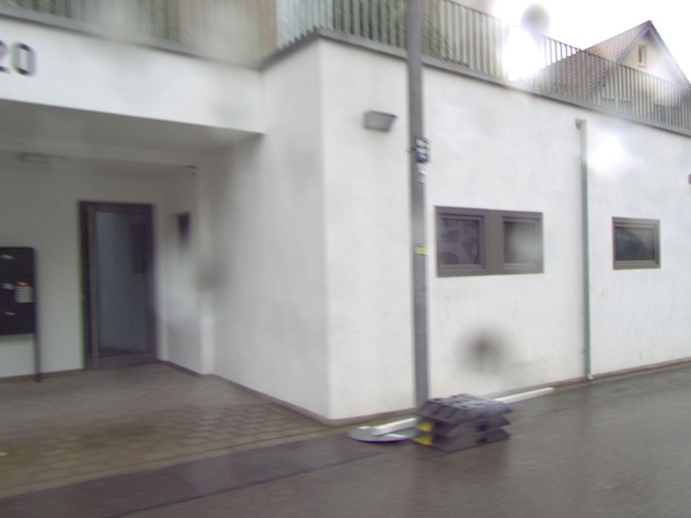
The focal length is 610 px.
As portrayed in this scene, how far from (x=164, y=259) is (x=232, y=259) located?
1.79 metres

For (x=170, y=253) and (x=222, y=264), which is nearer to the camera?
(x=222, y=264)

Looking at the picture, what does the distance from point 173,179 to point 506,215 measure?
4.29m

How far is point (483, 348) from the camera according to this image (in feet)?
22.3

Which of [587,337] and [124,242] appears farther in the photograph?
[124,242]

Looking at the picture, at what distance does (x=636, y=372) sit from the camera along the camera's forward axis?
866 cm

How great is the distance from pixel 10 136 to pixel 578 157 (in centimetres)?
667

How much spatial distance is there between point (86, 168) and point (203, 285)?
1953mm

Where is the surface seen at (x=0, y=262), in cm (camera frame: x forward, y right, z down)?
(702, -393, 4)

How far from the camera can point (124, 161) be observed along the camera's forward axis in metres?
7.05

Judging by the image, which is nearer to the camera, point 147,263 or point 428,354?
point 428,354

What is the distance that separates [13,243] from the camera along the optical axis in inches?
287

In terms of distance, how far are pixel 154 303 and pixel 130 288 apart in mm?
1489

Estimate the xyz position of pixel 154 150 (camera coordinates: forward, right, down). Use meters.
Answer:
(7.09, -2.20, -1.20)

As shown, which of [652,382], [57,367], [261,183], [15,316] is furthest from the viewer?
[652,382]

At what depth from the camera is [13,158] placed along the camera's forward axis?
736cm

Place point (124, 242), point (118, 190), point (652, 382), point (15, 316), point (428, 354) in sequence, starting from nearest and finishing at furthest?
point (428, 354) → point (15, 316) → point (118, 190) → point (652, 382) → point (124, 242)

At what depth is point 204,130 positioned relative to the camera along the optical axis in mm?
6277

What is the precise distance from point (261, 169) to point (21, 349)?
12.0 ft

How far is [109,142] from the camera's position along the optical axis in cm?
664

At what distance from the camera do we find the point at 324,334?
219 inches

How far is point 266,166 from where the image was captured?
20.8 ft

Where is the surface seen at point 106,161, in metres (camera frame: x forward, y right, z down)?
(7.03, -2.72, -1.06)
